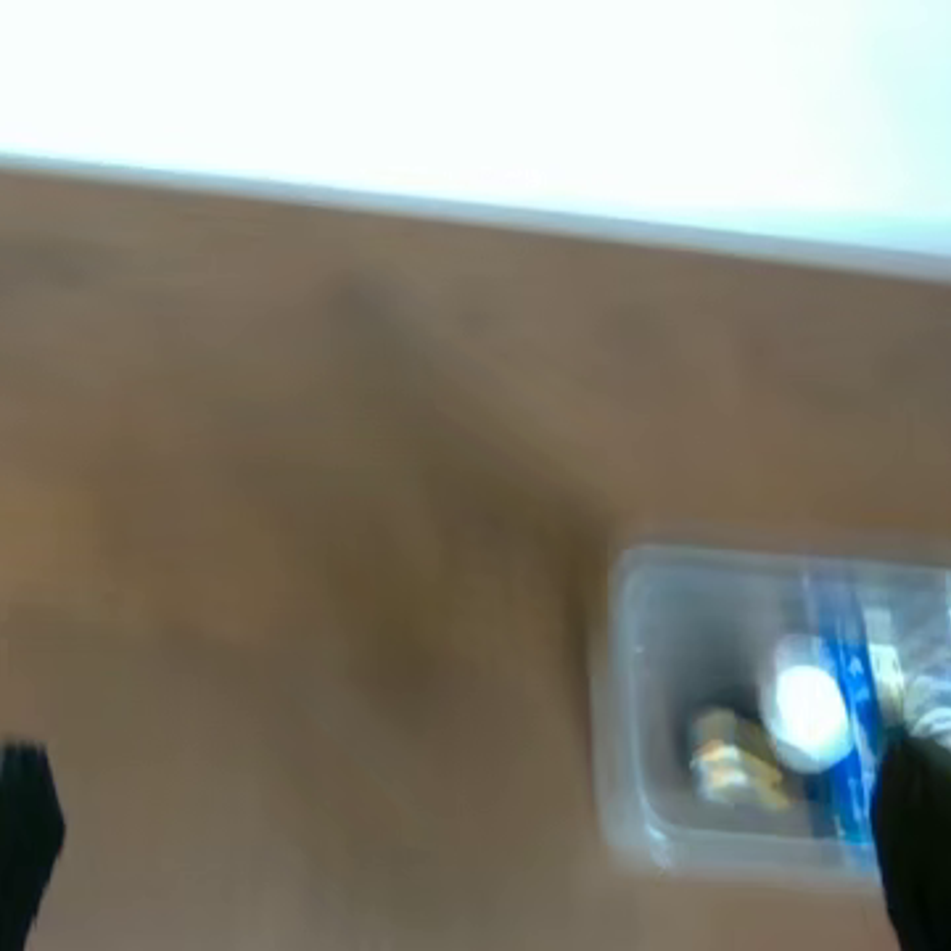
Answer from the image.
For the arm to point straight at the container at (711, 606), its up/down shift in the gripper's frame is 7.6 inches down.
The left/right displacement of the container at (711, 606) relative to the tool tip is 5.7 inches to the right.
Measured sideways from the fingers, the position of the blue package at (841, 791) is 7.8 inches to the right.
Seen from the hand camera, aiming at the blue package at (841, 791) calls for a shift down.
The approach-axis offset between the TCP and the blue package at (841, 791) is 9.6 inches.
